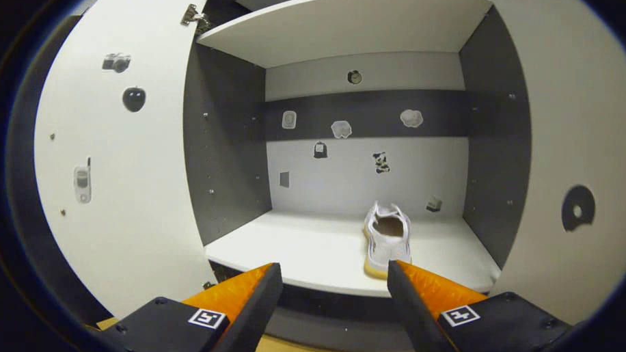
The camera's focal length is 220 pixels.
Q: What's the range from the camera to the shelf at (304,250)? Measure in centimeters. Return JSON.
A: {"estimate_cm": 36.8}
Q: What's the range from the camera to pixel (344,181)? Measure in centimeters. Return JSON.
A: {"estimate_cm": 52.5}
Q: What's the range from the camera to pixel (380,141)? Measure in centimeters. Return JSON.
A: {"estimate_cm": 47.2}
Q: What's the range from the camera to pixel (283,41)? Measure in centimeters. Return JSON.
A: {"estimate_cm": 36.6}
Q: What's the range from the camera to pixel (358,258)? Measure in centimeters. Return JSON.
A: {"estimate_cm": 32.7}
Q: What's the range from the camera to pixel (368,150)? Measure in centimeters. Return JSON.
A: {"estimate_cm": 48.7}
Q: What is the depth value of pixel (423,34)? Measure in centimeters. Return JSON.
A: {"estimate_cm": 29.5}
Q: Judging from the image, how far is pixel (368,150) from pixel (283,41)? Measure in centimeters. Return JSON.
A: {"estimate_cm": 33.7}
